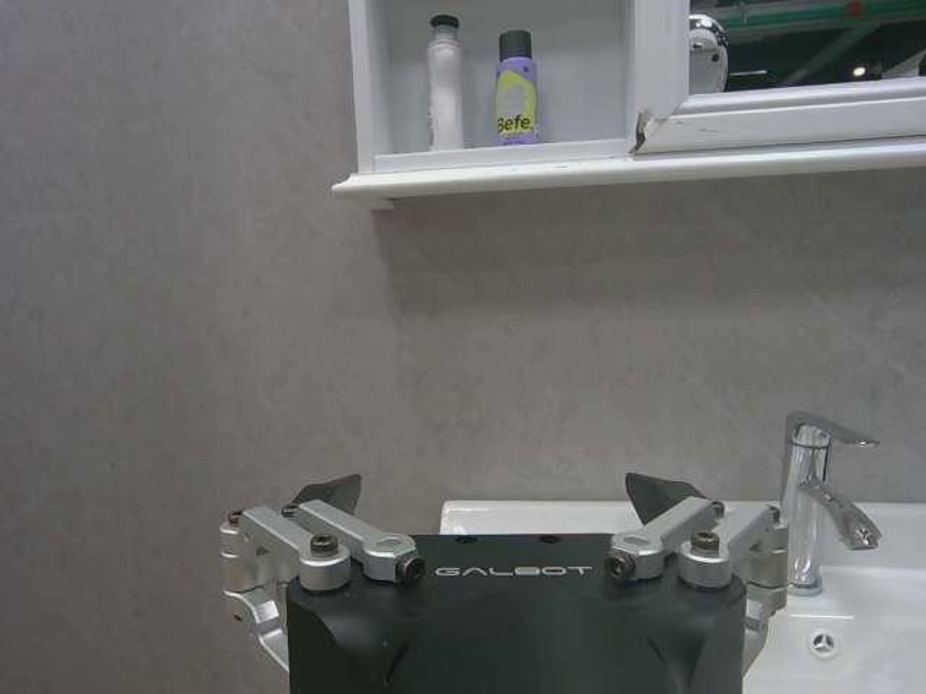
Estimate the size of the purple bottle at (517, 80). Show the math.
True span ≈ 11.6 cm
Edge pixels: (517, 31), (517, 143)
Span in pixels = 143 - 31 = 112 px
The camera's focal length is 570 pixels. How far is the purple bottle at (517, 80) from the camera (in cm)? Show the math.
Distance = focal length * true span / span in pixels = 570 * 11.6 / 112 = 59.0 cm
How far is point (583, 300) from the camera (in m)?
0.672
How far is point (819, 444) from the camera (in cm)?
56.6
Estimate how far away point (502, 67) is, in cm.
58.8
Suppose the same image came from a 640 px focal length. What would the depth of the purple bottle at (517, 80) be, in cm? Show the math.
Distance = focal length * true span / span in pixels = 640 * 11.6 / 112 = 66.3 cm
